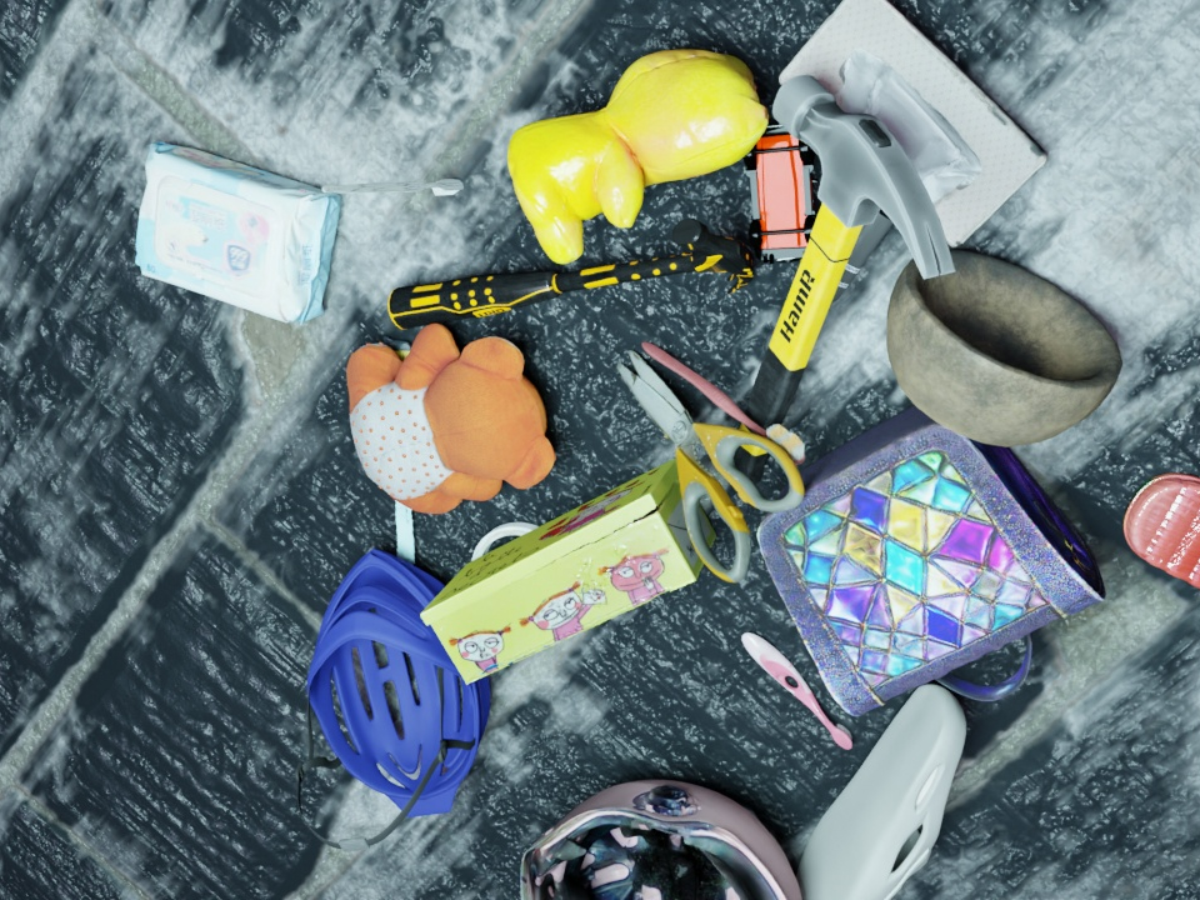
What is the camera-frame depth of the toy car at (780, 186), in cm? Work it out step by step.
Edges: (776, 125), (787, 261)
Actual size across the view ≈ 10.2 cm
Apparent size = sqrt((787 - 776)^2 + (261 - 125)^2) = 136 px
Focal length ≈ 1150 px
Distance = focal length * actual size / apparent size = 1150 * 10.2 / 136 = 86.2 cm
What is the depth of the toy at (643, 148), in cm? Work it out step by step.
Edges: (520, 208), (752, 73)
Actual size across the view ≈ 19.2 cm
Apparent size = sqrt((752 - 520)^2 + (208 - 73)^2) = 268 px
Distance = focal length * actual size / apparent size = 1150 * 19.2 / 268 = 82.4 cm
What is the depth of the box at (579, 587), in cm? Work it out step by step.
Edges: (425, 624), (681, 503)
Actual size across the view ≈ 23.2 cm
Apparent size = sqrt((681 - 425)^2 + (624 - 503)^2) = 283 px
Distance = focal length * actual size / apparent size = 1150 * 23.2 / 283 = 94.3 cm
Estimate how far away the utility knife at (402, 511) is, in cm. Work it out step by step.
Edges: (400, 343), (405, 560)
Actual size across the view ≈ 19.3 cm
Apparent size = sqrt((405 - 400)^2 + (560 - 343)^2) = 217 px
Distance = focal length * actual size / apparent size = 1150 * 19.3 / 217 = 102.3 cm
